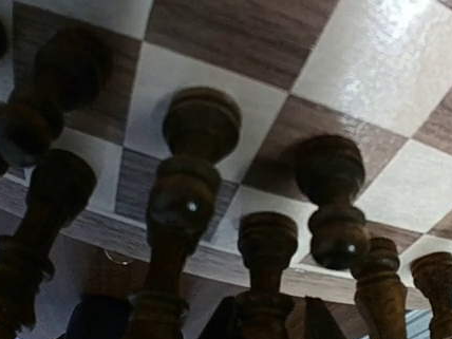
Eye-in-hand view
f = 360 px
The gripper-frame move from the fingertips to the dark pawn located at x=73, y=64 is 0.04 metres left, 0.07 metres up and 0.01 metres back.
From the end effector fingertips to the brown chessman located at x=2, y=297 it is 0.07 metres.
